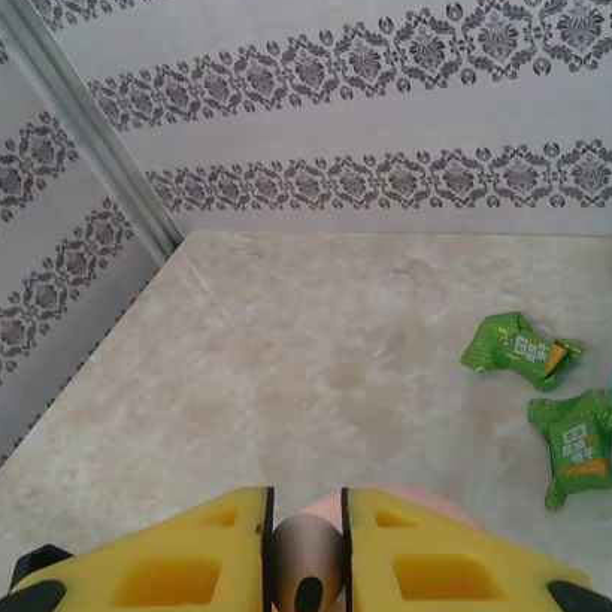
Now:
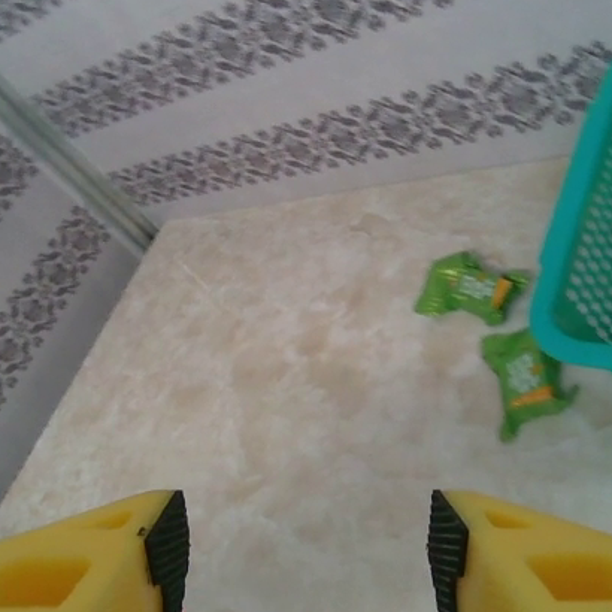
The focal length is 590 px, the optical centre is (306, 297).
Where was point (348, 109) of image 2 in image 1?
[416, 154]
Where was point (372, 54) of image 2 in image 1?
[456, 106]
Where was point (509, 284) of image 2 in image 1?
[563, 351]
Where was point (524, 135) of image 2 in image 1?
[586, 209]
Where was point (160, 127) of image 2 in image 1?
[216, 136]
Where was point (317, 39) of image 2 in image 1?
[404, 81]
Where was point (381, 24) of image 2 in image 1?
[473, 79]
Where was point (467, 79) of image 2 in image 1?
[545, 147]
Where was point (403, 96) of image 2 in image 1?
[476, 151]
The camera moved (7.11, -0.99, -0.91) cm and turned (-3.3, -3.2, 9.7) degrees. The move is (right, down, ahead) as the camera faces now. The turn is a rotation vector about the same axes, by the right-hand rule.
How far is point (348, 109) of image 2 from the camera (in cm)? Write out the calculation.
In image 1: (416, 154)
Lens distortion: small
Corrected for the turn = (416, 154) rotated by (3.3, 3.2, -9.7) degrees = (423, 96)
Disparity in x = 423 - 348 = 75 px
Pixels from centre = 423 - 306 = 117 px
Depth = (focal length * move right - pixels from centre * move ahead) / disparity = (590 * 7.11 - 117 * (-0.91)) / 75 = (4194.9 - (-106.47)) / 75 = 4301.37 / 75 = 57.4 cm
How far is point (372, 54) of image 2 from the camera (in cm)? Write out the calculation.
In image 1: (456, 106)
Lens distortion: small
Corrected for the turn = (456, 106) rotated by (3.3, 3.2, -9.7) degrees = (456, 38)
Disparity in x = 456 - 372 = 84 px
Pixels from centre = 456 - 306 = 150 px
Depth = (focal length * move right - pixels from centre * move ahead) / disparity = (590 * 7.11 - 150 * (-0.91)) / 84 = (4194.9 - (-136.5)) / 84 = 4331.4 / 84 = 51.6 cm
